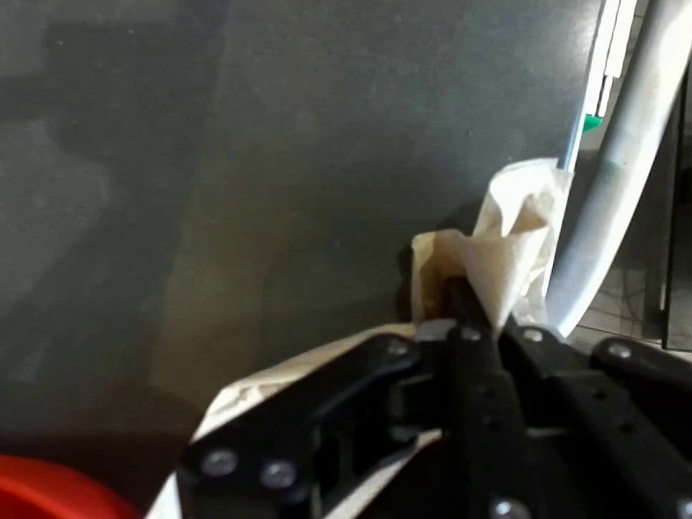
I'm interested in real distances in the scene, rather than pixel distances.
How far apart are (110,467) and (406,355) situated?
0.127m

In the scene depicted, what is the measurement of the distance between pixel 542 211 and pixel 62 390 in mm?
168

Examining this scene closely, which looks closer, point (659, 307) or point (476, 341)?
point (476, 341)

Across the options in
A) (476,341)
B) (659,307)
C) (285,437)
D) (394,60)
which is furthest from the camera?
(659,307)

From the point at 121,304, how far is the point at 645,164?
0.778 feet

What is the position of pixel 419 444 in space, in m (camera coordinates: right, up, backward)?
(0.018, -0.044, -0.125)

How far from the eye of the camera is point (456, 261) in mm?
156

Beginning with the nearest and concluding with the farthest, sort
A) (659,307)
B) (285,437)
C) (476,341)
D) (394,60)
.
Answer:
1. (285,437)
2. (476,341)
3. (394,60)
4. (659,307)

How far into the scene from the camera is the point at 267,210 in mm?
179

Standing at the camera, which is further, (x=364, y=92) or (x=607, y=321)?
(x=607, y=321)

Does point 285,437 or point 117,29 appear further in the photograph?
point 117,29

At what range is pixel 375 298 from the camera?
17.6 centimetres

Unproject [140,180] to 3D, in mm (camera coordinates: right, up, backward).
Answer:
(-69, 27, -184)

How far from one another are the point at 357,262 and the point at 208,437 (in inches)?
3.68

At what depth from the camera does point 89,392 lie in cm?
18.7

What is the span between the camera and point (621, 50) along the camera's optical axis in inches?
8.38

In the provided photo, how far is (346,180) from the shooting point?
0.177 metres

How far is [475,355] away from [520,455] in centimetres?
3.9

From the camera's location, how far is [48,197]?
187 mm

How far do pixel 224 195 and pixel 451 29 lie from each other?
93 mm

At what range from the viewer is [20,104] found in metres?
0.188

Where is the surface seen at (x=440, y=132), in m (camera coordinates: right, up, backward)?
(0.031, 0.042, -0.173)

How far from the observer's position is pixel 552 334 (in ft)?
0.417
